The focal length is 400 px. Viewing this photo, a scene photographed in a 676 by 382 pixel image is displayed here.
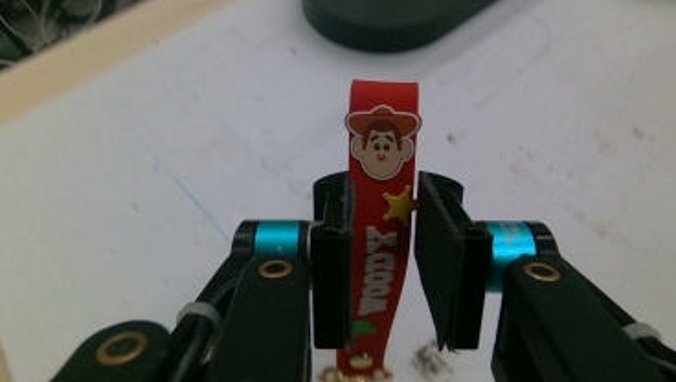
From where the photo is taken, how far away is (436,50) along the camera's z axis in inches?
13.60

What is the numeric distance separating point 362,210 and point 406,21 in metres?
0.316

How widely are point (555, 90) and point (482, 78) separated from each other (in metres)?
0.060

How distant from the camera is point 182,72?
0.332 meters

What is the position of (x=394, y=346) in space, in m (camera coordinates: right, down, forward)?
(0.032, 0.088, 0.226)

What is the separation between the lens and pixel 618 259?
0.252 meters

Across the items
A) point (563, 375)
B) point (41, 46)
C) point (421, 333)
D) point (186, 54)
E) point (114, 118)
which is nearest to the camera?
point (563, 375)

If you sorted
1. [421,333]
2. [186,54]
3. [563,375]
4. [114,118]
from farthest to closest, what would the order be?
[186,54] > [114,118] > [421,333] > [563,375]

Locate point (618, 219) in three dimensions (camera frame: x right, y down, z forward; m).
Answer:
(0.190, 0.019, 0.265)

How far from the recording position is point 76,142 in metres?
0.295

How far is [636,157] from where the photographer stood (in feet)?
0.952

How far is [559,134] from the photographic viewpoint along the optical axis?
0.300m

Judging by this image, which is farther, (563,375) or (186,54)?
(186,54)

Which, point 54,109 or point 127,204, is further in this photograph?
point 54,109

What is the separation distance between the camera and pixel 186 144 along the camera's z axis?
0.968 ft

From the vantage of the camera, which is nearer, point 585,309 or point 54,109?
point 585,309

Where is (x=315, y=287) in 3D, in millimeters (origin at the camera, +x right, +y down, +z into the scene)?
(-5, 20, 81)

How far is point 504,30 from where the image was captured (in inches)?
14.19

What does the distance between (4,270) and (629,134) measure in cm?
44.3

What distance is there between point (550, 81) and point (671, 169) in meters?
0.110

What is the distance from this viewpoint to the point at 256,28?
35.8 centimetres

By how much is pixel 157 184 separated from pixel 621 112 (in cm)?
35.9

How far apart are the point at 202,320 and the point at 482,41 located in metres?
0.359
